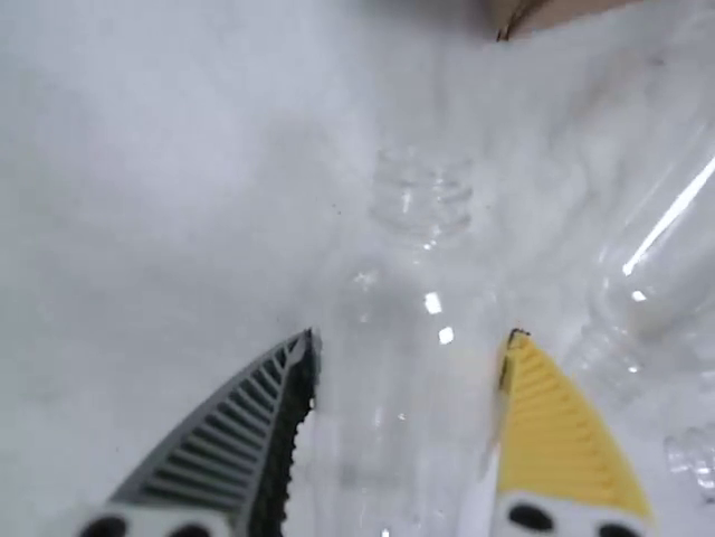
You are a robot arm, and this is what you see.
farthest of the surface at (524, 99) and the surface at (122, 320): the surface at (122, 320)
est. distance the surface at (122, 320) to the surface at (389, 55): 112 millimeters
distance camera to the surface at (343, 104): 139 millimeters
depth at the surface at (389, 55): 135 millimeters
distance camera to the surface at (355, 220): 146 millimeters
